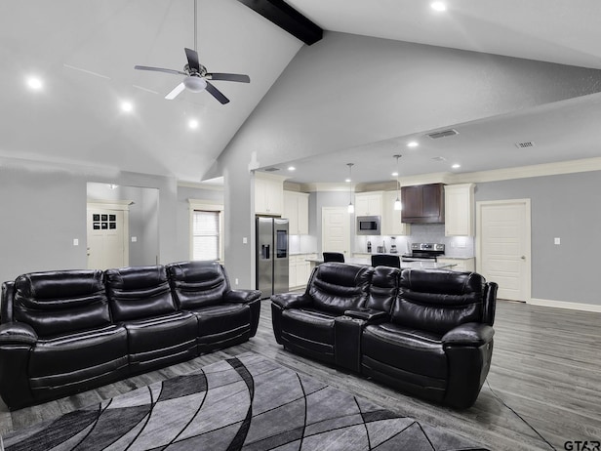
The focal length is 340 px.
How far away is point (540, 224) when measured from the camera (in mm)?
6516

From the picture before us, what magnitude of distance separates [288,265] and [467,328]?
5.06 m

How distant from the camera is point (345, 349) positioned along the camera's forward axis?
3.29 metres

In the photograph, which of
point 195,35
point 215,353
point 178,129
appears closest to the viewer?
point 215,353

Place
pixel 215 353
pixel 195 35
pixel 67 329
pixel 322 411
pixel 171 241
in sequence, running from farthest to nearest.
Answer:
pixel 171 241
pixel 195 35
pixel 215 353
pixel 67 329
pixel 322 411

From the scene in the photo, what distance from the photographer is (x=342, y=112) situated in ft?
16.5

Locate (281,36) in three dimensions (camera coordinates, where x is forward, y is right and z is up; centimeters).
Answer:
(544, -31, 305)

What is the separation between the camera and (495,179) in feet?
23.0

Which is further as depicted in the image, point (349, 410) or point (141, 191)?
point (141, 191)

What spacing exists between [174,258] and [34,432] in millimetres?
5563

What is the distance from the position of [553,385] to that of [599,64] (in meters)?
2.87

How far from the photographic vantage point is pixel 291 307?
401cm

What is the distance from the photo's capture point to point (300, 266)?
27.6 feet

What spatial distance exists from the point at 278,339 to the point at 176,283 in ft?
4.76

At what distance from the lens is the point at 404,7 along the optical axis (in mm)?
3266

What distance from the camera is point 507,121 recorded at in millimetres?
3927

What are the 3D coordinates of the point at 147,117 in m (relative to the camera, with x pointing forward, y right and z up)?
(5.84, -2.64, 1.86)

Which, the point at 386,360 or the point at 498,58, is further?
the point at 498,58

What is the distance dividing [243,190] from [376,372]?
15.2ft

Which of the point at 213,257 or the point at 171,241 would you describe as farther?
the point at 213,257

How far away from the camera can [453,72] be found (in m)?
3.85

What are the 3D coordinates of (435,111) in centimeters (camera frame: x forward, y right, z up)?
(400, 162, 136)

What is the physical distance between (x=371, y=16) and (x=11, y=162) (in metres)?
6.02
